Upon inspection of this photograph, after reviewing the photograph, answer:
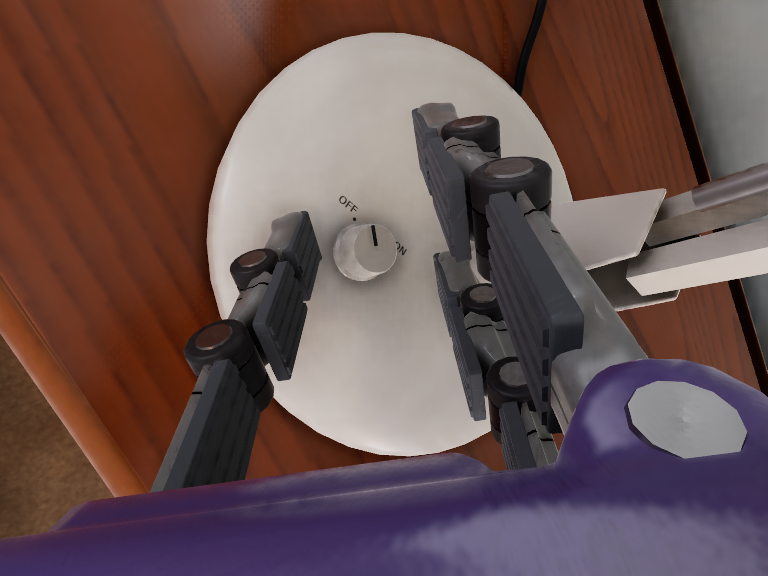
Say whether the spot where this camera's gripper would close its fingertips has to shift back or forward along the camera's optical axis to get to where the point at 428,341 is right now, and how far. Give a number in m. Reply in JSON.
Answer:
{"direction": "forward", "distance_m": 0.060}

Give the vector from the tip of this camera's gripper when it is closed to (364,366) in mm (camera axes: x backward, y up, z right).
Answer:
(-46, -47, -4)

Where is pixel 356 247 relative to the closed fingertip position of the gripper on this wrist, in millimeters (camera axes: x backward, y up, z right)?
(-25, 3, -6)

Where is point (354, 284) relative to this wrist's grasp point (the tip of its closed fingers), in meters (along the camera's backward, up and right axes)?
(-0.044, -0.011, -0.008)

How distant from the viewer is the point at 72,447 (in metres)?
0.805

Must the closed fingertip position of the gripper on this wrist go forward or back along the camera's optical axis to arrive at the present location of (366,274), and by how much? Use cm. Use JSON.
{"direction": "forward", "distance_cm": 3.1}

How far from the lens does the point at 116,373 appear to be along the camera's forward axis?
0.589ft

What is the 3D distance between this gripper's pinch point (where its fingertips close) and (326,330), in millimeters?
53

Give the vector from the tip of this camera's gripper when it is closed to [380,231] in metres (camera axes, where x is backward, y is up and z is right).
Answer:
(-0.030, 0.010, 0.003)

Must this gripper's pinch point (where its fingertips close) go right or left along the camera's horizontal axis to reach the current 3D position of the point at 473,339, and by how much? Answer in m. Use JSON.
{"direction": "right", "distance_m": 0.030}

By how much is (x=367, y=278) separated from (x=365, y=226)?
24mm

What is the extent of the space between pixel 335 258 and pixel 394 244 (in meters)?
0.025

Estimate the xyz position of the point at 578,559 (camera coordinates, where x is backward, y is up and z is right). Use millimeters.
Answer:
(-26, -16, 11)

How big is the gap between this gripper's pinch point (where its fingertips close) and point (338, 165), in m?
0.059

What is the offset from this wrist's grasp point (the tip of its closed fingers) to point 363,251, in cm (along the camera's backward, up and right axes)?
(-2.7, 0.2, -0.3)

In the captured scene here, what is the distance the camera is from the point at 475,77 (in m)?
0.224

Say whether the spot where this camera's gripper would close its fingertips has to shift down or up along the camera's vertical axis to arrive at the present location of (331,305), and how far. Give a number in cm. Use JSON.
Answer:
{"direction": "down", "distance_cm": 2.0}

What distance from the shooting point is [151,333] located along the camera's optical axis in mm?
186

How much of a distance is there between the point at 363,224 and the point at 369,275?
0.93 inches

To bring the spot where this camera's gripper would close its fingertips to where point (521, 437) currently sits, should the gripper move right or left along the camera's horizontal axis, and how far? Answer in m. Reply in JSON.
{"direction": "right", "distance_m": 0.035}
